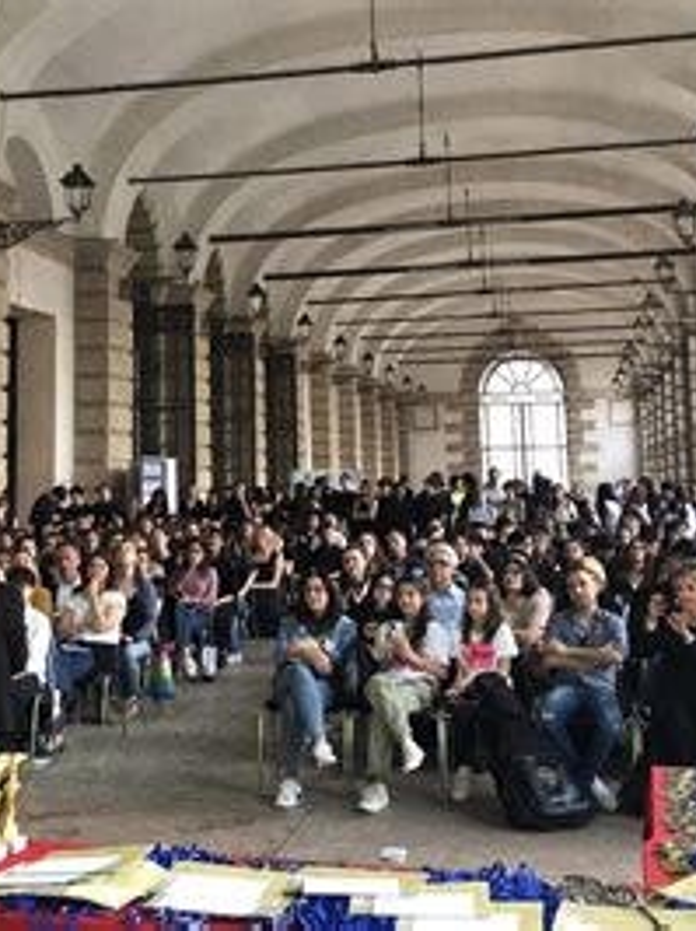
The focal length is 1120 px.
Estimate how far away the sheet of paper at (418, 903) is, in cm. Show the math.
Edge pixels: (371, 904), (479, 904)
Actual span: about 23.1 cm
Span in the image = 479 - 371 = 108 px
Depth = focal length * actual span / span in the image = 1120 * 23.1 / 108 = 239.6 cm
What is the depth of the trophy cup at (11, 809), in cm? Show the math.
Edge pixels: (11, 753), (13, 853)
Actual span: about 26.6 cm
Span in the image = sqrt((13 - 11)^2 + (853 - 753)^2) = 100 px
Depth = focal length * actual span / span in the image = 1120 * 26.6 / 100 = 297.9 cm
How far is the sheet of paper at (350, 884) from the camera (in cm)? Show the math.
Edge pixels: (298, 884), (401, 888)
Actual span: about 23.1 cm
Span in the image = sqrt((401 - 298)^2 + (888 - 884)^2) = 103 px
Depth = focal length * actual span / span in the image = 1120 * 23.1 / 103 = 251.2 cm
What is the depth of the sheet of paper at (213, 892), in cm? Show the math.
Edge pixels: (164, 883), (277, 893)
Actual span: about 25.3 cm
Span in the image = sqrt((277 - 164)^2 + (893 - 883)^2) = 113 px
Depth = focal length * actual span / span in the image = 1120 * 25.3 / 113 = 250.8 cm
